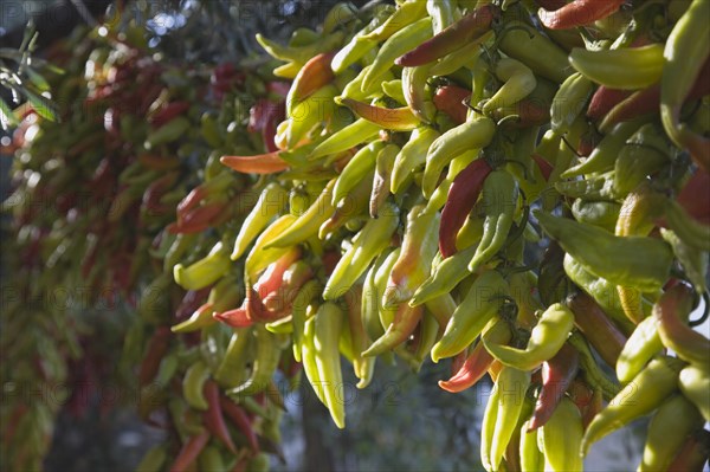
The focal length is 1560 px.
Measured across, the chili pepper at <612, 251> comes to 0.03 m.
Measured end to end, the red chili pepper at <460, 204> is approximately 0.09 m.
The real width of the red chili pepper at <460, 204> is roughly 0.02 m.
